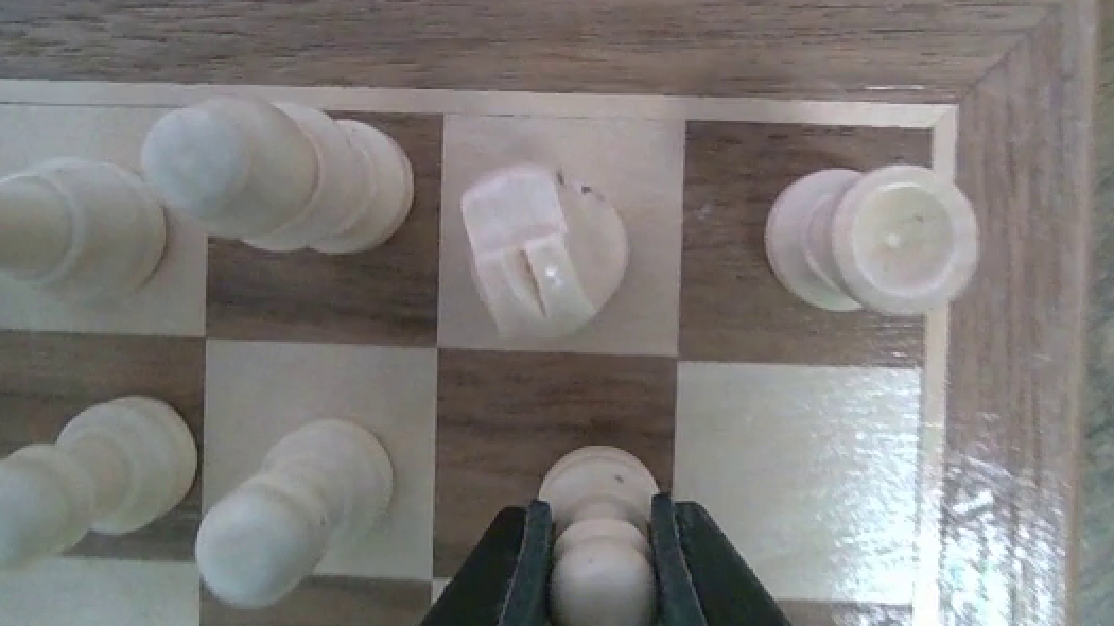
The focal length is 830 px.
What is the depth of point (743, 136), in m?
0.10
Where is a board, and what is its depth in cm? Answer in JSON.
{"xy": [690, 62], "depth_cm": 10.5}
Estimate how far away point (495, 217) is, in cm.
7.0
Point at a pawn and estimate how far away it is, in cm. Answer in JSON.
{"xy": [319, 491], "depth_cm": 9.2}
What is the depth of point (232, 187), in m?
0.07
